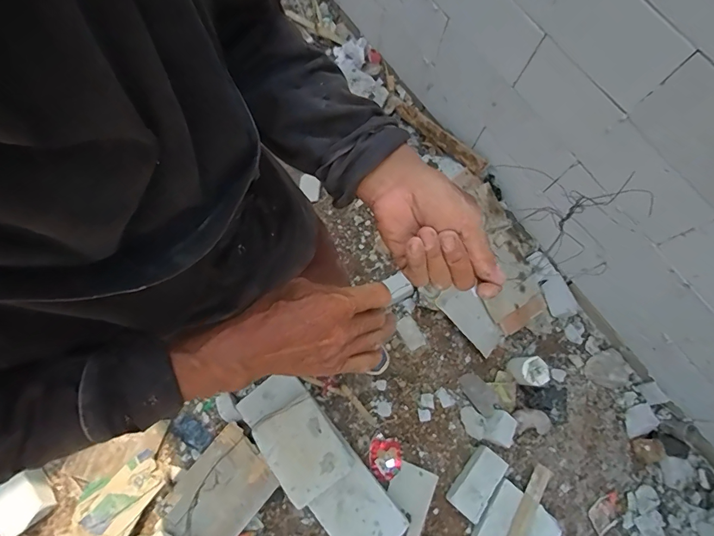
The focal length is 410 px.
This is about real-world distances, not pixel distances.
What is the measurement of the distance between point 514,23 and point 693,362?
3.523 ft

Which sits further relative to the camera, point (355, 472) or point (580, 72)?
point (355, 472)

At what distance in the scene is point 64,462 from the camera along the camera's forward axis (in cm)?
121.6

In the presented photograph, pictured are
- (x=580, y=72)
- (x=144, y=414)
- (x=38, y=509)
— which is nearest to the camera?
(x=144, y=414)

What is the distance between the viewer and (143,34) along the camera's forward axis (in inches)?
7.19

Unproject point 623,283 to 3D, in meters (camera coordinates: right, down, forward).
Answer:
(0.808, 0.047, 1.252)

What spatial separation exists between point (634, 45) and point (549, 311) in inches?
33.93

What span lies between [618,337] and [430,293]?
2.188 ft

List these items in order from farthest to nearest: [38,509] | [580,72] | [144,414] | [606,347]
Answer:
[606,347] > [38,509] > [580,72] > [144,414]

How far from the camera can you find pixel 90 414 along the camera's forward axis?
327mm

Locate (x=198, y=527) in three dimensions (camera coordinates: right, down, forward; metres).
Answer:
(-0.450, 0.736, 1.173)

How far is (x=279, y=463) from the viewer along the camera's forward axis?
3.734 ft

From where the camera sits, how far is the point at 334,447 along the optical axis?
1.159 m

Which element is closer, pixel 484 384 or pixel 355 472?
pixel 355 472

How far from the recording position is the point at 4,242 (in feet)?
0.627

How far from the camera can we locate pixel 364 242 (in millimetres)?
1471

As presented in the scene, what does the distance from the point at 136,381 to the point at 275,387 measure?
3.139 feet

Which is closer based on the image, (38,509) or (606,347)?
(38,509)

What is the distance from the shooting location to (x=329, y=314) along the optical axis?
38.1 centimetres

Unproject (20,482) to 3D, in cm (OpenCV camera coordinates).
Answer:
(-94.9, 60.7, 116.6)

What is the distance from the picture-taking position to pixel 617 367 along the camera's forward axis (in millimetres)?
1413

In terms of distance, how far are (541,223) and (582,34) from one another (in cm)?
62.3

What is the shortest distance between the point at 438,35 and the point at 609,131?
0.615 metres
